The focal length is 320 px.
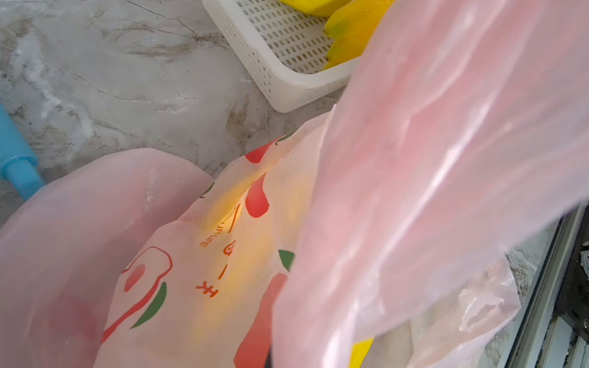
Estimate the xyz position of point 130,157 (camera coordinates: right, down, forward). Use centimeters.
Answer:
(-13.8, -2.1, 26.9)

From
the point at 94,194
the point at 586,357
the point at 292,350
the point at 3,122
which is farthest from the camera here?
the point at 586,357

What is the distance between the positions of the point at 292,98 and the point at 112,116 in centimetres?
19.1

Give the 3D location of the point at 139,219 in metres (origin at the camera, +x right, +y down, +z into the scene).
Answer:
(-0.146, 0.031, 0.304)

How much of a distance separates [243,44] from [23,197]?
0.25 m

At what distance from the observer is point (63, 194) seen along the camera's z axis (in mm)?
231

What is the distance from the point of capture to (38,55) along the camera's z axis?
0.34 meters

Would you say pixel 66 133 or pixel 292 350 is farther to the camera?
pixel 66 133

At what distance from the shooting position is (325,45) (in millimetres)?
459

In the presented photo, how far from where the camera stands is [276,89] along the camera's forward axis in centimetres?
33.9

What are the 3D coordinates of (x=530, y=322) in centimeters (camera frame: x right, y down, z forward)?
(27.9, 15.2, 38.6)

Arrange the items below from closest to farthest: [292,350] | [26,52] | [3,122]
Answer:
[292,350]
[3,122]
[26,52]

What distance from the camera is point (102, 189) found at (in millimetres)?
257

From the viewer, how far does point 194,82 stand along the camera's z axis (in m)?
0.38

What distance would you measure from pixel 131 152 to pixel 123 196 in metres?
0.04

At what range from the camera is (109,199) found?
26.8 centimetres

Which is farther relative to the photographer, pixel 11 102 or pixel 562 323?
pixel 562 323

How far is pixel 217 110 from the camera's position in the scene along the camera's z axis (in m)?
0.38

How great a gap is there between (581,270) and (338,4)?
470 millimetres

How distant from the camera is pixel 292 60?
430 millimetres

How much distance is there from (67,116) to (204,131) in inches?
5.31

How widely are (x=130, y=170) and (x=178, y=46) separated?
194 mm

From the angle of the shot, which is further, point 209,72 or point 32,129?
point 209,72
